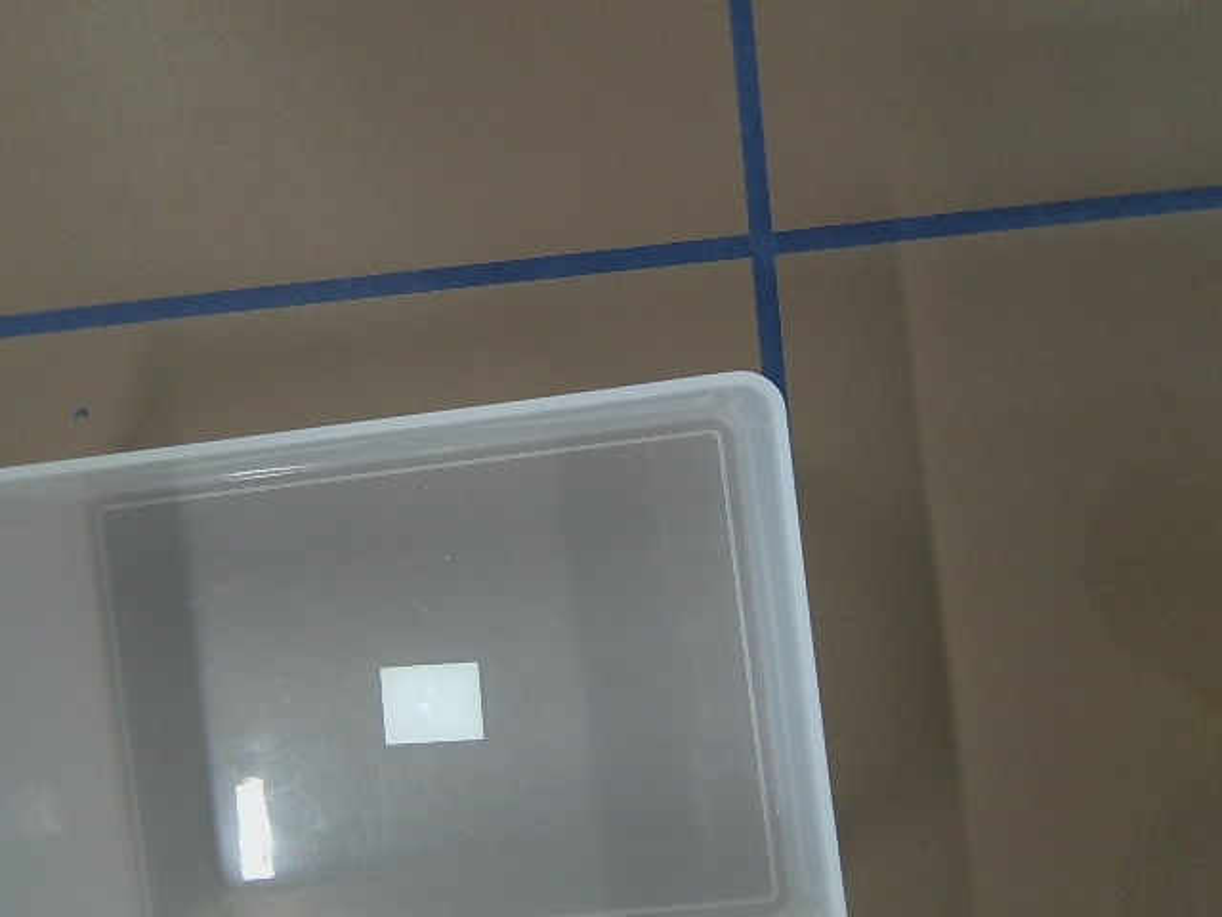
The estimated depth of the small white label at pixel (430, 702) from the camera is 39 centimeters.
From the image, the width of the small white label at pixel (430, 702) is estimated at 4 centimeters.
